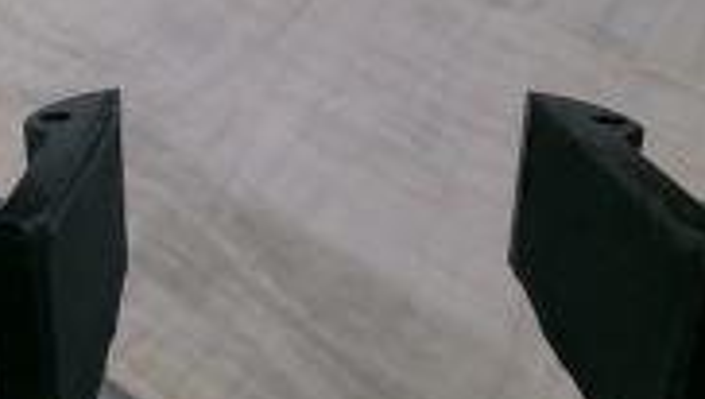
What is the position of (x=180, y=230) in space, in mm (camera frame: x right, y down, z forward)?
(-38, 7, 182)

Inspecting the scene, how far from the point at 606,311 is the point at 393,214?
0.105 meters

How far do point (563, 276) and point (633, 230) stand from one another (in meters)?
0.015

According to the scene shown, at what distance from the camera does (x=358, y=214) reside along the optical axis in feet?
0.625

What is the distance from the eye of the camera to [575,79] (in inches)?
8.72

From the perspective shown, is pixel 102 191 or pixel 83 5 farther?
pixel 83 5

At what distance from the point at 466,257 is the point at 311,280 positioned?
3.4 cm

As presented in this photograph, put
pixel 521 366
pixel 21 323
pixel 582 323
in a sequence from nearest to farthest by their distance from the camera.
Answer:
pixel 21 323 < pixel 582 323 < pixel 521 366

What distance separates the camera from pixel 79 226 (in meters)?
0.081

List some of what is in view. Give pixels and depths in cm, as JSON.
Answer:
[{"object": "cloth", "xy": [389, 17], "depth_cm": 22.6}]

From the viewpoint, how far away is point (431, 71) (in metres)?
0.217

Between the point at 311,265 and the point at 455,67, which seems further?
the point at 455,67

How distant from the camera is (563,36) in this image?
23.0 cm

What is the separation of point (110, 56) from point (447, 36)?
89 millimetres

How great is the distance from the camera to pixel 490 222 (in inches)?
7.64

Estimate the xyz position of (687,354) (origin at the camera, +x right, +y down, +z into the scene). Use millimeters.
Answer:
(28, 13, 77)

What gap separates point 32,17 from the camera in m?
0.211

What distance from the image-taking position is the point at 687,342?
7.6 cm
